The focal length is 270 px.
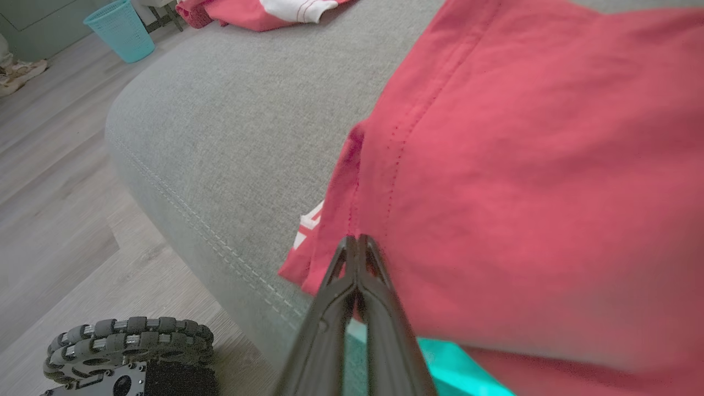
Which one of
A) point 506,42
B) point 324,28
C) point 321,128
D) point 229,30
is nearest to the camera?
point 506,42

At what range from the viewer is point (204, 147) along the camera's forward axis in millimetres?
184

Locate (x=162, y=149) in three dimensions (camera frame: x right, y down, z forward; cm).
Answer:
(-13.9, -3.6, 20.0)

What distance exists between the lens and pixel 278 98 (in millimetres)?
185

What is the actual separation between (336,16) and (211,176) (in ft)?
0.550

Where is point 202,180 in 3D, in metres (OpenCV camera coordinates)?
(-0.093, -0.011, 0.171)

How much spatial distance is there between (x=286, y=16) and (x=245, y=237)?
0.189 m

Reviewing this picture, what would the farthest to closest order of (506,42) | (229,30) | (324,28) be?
(229,30) > (324,28) > (506,42)

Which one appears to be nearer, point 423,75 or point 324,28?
point 423,75

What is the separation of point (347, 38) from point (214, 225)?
16.1cm

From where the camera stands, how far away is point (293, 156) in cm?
15.6

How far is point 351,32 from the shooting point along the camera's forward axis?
20.8 cm

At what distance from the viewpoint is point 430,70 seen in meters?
0.129

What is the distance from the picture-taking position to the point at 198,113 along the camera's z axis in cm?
20.4

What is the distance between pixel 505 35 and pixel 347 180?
0.099 metres

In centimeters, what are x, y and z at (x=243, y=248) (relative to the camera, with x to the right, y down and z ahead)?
(-5.6, 2.7, 14.3)

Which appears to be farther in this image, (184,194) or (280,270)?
(184,194)

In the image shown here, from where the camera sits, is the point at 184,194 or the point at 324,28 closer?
the point at 184,194

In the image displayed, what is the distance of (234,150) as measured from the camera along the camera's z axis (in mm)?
174

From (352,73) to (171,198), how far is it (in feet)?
0.464

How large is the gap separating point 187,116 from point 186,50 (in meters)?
0.115

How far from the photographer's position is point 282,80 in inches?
7.63

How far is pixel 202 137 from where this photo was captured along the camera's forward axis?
7.48 inches
